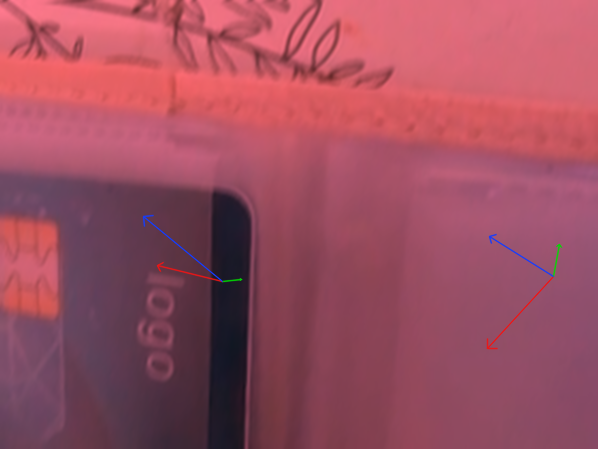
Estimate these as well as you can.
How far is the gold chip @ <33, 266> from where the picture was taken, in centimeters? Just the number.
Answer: 9.3
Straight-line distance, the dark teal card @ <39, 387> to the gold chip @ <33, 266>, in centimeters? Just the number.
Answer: 1.5
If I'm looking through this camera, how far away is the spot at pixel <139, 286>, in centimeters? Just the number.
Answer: 9.0
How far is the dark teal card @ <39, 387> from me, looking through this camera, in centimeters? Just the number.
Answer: 9.6
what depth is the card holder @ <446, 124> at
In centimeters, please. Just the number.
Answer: 8.2
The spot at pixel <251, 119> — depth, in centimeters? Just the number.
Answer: 8.8
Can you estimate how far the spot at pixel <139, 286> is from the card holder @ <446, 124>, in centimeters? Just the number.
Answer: 3.6
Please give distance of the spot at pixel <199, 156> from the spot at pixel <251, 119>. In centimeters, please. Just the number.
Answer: 0.7
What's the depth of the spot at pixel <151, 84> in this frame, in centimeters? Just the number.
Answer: 9.2
